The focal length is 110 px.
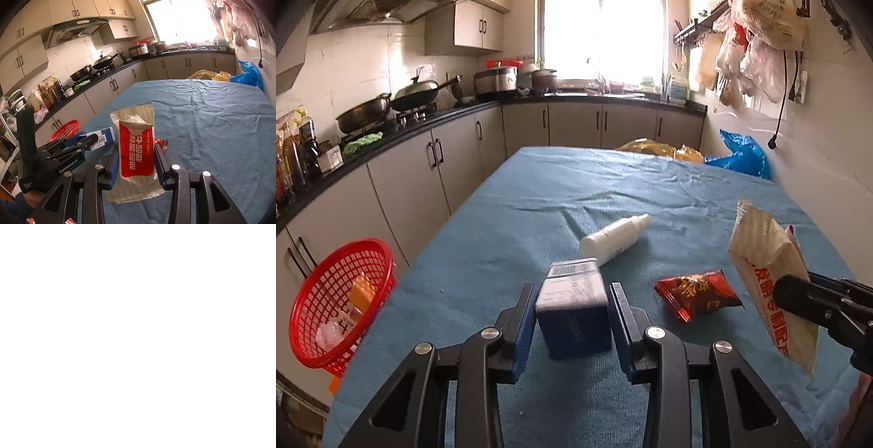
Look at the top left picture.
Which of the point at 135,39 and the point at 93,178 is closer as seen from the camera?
the point at 93,178

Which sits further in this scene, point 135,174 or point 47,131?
point 47,131

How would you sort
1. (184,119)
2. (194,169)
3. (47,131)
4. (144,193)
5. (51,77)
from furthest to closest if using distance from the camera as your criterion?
(51,77) → (47,131) → (184,119) → (194,169) → (144,193)

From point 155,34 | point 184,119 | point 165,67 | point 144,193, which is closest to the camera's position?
point 144,193

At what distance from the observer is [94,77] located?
114.5cm

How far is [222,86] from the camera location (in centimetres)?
30.4

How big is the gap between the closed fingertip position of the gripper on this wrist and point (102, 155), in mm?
140

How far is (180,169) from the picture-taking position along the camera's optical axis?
0.233ft

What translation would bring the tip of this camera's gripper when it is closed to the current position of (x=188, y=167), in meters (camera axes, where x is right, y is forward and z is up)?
(0.088, 0.019, -0.045)

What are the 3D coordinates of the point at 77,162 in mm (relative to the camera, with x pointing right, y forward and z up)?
(-84, 125, -62)

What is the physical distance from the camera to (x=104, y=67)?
4.305 ft

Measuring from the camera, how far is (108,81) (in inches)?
44.84

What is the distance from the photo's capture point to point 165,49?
1.530 metres

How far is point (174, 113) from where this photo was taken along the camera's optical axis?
0.274m

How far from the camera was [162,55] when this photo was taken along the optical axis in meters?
1.351

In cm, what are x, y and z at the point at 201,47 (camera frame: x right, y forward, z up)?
(109.5, 119.4, 119.3)

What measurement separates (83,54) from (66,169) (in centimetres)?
174.8

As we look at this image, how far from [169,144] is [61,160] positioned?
0.640 ft

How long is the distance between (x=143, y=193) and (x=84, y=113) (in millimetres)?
1034

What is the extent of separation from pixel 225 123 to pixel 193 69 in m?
1.365

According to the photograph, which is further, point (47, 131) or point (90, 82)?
point (90, 82)

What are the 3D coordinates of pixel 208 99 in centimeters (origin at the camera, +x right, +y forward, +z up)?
(22.9, 27.2, 6.1)

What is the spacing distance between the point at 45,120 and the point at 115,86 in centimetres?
88.1

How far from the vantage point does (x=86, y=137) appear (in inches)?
7.07

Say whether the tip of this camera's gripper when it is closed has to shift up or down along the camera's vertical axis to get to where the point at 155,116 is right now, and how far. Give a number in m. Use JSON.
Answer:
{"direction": "up", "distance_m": 0.042}

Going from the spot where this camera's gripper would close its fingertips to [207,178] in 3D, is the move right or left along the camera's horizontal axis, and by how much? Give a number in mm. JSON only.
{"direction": "right", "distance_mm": 53}

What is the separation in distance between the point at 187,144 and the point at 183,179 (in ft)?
0.471
